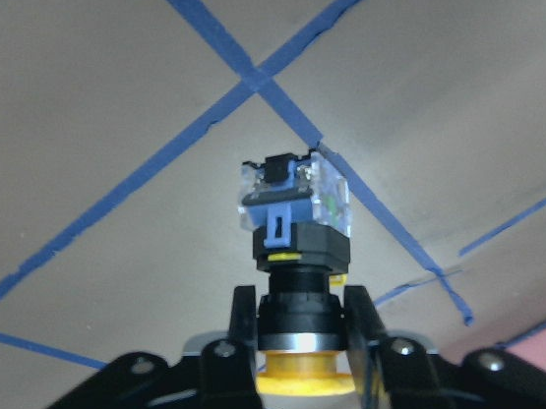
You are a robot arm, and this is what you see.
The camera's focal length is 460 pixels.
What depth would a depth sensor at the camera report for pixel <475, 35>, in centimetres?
approx. 23.0 cm
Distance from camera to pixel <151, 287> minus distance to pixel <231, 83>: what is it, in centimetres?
approx. 8.7 cm
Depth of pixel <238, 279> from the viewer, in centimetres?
approx. 31.9 cm
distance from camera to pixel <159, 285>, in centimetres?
approx. 30.1 cm
